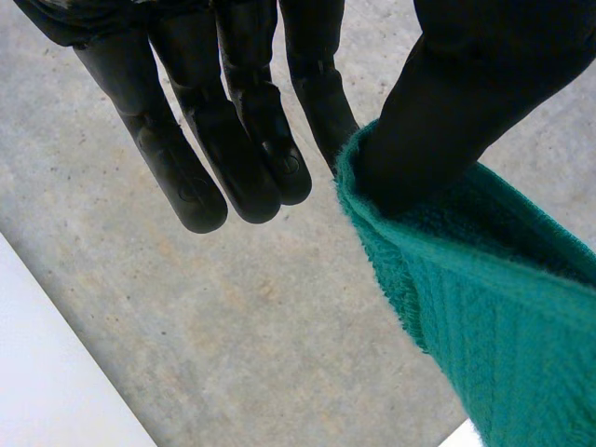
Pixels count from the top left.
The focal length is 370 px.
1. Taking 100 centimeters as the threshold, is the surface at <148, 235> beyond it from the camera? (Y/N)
N
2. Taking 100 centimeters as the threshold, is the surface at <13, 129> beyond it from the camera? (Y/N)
N
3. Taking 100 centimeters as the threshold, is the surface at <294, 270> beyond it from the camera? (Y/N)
N
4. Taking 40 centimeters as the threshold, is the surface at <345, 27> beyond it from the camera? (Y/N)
Y
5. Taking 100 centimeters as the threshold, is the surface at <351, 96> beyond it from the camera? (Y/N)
N
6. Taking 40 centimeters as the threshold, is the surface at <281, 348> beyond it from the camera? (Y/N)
Y
